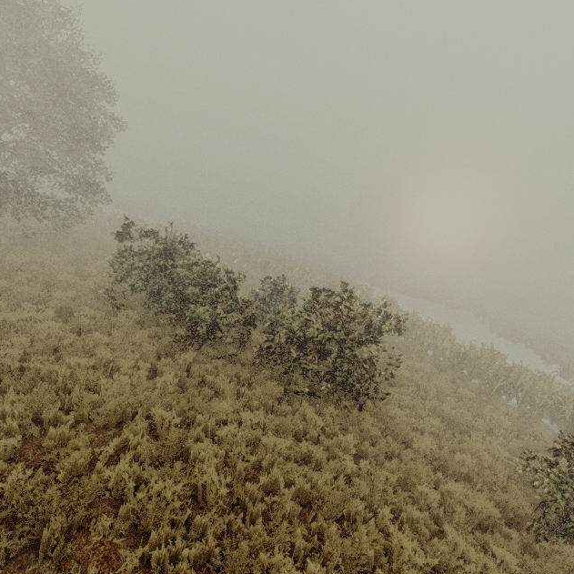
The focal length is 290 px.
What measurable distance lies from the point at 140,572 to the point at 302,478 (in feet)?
9.10

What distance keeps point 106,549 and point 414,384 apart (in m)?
10.9

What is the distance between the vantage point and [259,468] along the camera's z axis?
236 inches

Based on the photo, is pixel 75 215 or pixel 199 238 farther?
pixel 199 238

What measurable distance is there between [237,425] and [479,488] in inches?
236

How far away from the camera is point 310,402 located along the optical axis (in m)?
8.32

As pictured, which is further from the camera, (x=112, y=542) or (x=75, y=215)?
(x=75, y=215)

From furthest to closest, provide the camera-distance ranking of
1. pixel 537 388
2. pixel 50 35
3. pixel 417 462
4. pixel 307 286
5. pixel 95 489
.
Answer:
1. pixel 307 286
2. pixel 50 35
3. pixel 537 388
4. pixel 417 462
5. pixel 95 489

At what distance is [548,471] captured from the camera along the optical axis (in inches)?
233

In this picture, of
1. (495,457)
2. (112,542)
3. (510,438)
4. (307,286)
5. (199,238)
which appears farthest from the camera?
(199,238)

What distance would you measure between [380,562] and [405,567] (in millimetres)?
452

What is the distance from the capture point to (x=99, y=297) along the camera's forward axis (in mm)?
11569

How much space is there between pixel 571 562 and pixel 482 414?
5.51 m

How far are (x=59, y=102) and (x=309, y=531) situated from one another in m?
18.2

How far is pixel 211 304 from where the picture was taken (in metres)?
9.43

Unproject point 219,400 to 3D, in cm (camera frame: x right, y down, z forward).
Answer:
(-172, 290, 746)

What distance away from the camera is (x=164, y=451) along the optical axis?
5382 millimetres

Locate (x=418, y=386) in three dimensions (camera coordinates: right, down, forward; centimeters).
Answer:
(532, 399, 1174)

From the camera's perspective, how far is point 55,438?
513 cm

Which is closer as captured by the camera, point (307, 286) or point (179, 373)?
point (179, 373)

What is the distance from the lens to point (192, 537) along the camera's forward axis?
423cm

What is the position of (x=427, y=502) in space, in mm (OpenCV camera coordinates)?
(2905, 4467, 6044)
